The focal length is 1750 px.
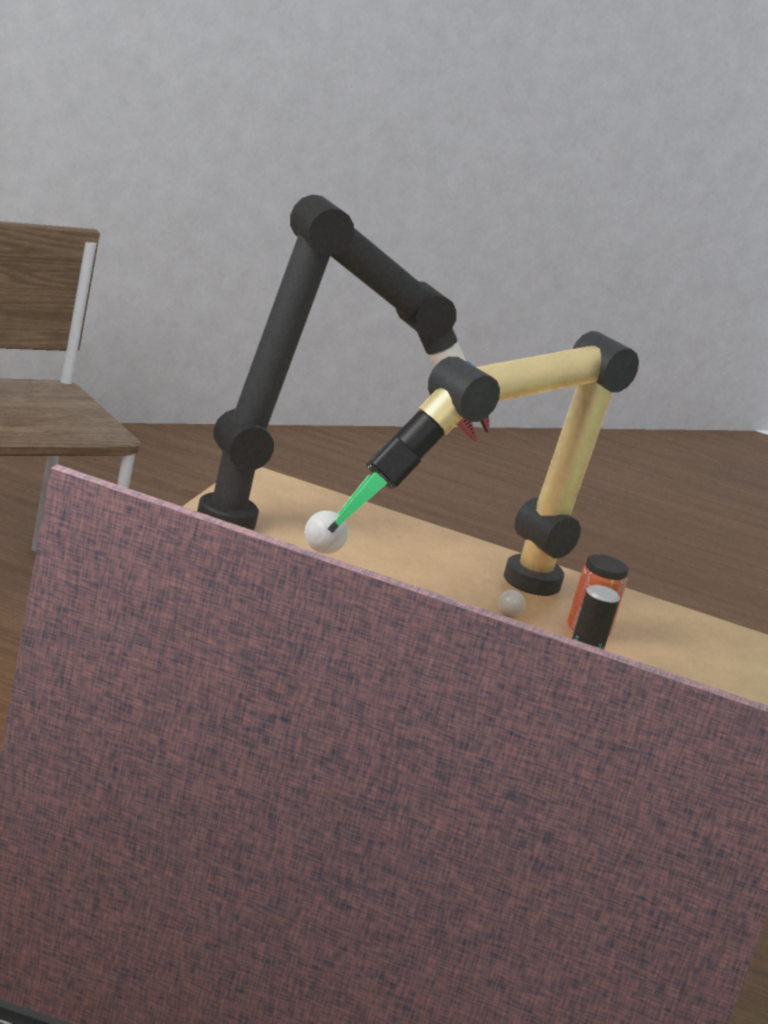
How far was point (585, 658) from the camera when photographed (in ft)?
7.403

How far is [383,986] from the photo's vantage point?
97.91 inches

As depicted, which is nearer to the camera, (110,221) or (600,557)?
(600,557)

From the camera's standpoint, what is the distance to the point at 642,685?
2244 mm

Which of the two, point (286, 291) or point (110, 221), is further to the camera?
point (110, 221)

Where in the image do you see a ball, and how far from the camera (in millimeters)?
(511, 603), 2835 millimeters

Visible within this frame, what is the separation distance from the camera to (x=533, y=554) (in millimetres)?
2967

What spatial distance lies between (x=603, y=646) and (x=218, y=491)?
2.271 ft

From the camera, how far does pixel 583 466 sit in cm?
292.0

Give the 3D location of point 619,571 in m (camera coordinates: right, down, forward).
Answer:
(0.379, 0.096, 2.815)

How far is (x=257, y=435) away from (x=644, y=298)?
12.851ft

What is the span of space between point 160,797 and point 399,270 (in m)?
0.965

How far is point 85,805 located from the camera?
254.7cm

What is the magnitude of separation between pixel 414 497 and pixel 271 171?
3.633ft

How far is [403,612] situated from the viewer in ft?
7.587

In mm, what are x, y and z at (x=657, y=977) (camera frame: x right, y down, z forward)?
(368, 627, 2357)

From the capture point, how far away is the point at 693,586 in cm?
535.4

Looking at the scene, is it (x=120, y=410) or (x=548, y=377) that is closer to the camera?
(x=548, y=377)
